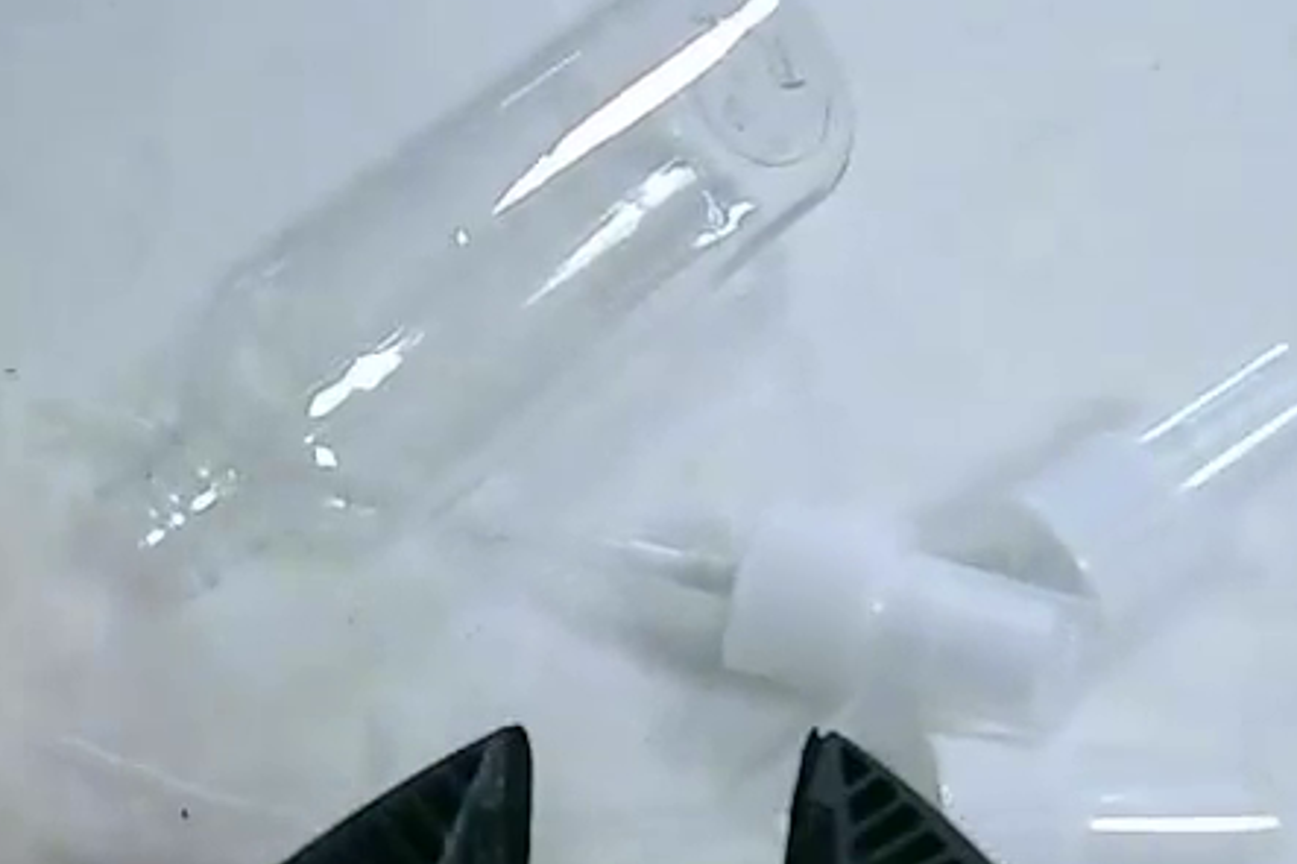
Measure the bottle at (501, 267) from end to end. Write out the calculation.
Physical size ≈ 14.2 cm
Opposite edges: (126, 547), (817, 33)
Size in the image = √((817 - 126)² + (547 - 33)²) = 861 px
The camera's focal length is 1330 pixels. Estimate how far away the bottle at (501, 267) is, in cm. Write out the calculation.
Depth = focal length · physical size / size in the image = 1330 · 14.2 / 861 = 21.9 cm
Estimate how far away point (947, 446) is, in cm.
19.9
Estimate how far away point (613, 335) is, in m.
0.207
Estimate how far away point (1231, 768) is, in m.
0.182
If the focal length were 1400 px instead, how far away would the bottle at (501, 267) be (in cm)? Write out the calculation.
Depth = focal length · physical size / size in the image = 1400 · 14.2 / 861 = 23.1 cm
